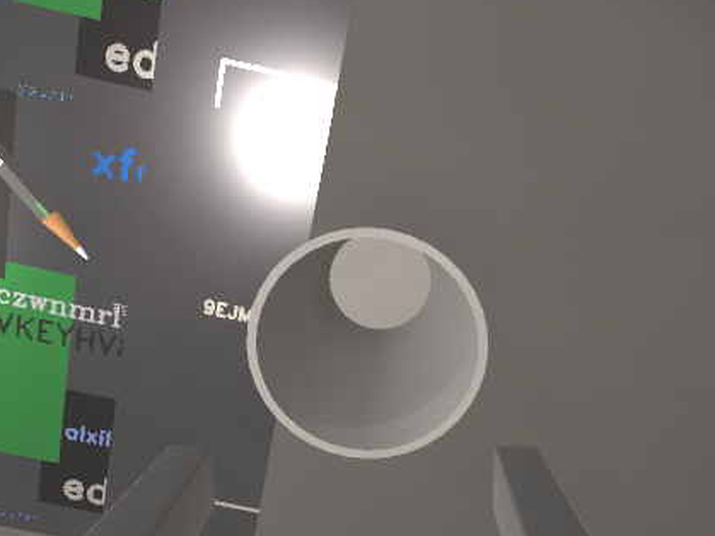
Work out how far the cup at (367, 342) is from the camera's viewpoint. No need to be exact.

12 in

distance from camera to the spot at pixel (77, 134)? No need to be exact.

13 in

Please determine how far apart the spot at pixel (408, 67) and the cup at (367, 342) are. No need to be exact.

5 in

